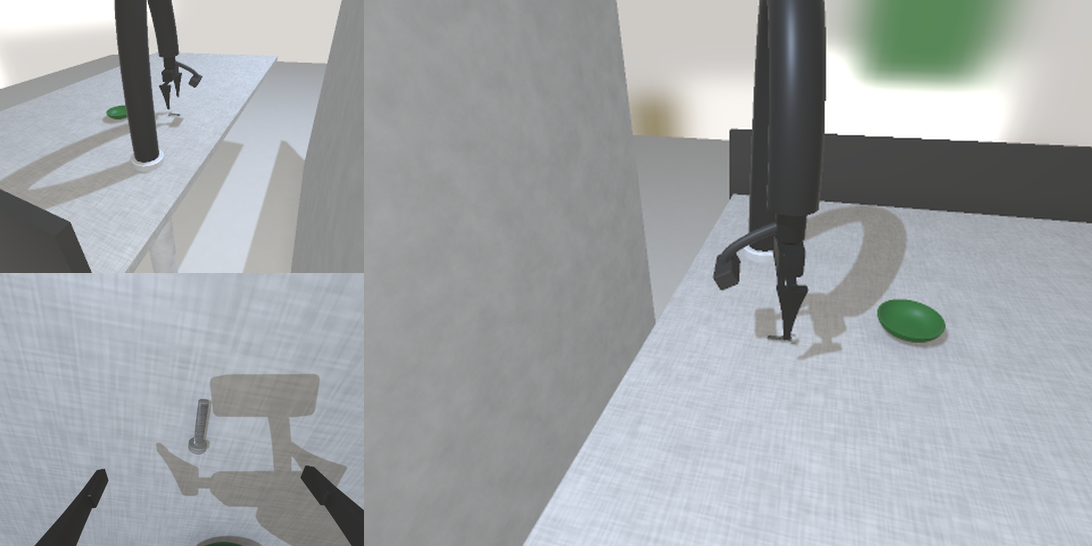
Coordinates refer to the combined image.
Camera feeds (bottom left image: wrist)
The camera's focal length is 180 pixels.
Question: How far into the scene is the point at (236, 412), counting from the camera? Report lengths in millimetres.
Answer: Approx. 140 mm

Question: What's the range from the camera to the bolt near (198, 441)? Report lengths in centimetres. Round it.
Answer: Approx. 14 cm

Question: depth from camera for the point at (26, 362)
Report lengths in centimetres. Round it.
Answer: Approx. 13 cm

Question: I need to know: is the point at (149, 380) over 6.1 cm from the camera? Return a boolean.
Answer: True

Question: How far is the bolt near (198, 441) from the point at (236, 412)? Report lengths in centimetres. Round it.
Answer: Approx. 4 cm

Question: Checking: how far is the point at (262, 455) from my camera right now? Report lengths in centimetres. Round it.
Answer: Approx. 16 cm

